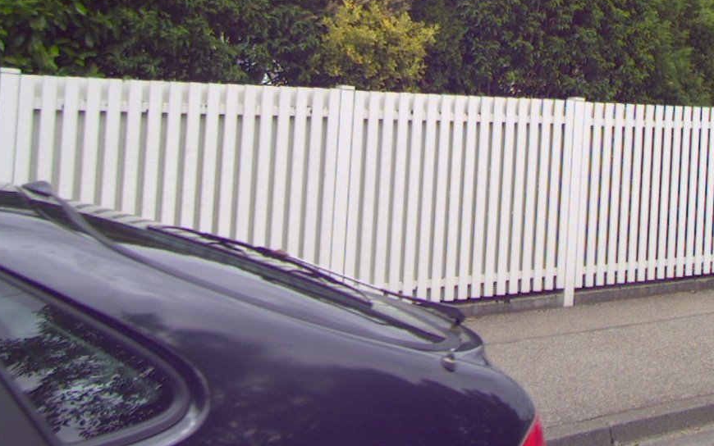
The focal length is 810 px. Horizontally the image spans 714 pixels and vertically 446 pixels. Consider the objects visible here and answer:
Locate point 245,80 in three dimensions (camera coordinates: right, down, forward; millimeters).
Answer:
(-743, -923, 5421)

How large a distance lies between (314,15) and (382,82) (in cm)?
76

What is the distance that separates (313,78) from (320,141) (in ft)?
1.75

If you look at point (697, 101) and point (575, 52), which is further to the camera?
point (697, 101)

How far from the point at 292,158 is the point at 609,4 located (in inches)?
128

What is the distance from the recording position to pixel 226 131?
5350 millimetres

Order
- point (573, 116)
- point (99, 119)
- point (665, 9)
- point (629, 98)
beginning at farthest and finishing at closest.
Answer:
point (665, 9)
point (629, 98)
point (573, 116)
point (99, 119)

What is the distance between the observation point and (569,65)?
27.0ft

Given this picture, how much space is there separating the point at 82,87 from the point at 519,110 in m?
3.29

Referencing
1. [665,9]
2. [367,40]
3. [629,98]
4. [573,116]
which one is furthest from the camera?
[665,9]

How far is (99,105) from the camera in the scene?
4939 millimetres

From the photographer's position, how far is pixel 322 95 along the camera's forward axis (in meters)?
5.61

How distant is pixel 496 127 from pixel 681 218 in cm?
224

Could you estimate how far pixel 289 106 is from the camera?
5488 mm

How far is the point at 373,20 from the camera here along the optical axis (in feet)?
19.1

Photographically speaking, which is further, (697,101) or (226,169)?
(697,101)

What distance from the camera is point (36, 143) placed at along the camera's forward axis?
481 centimetres

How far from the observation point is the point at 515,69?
264 inches

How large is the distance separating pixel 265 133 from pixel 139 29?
103cm

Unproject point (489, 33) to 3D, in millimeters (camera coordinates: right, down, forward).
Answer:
(1115, -1526, 6597)

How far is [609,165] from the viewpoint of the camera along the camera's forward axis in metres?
6.80

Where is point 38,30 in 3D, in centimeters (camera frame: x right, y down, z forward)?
(-206, -120, 526)
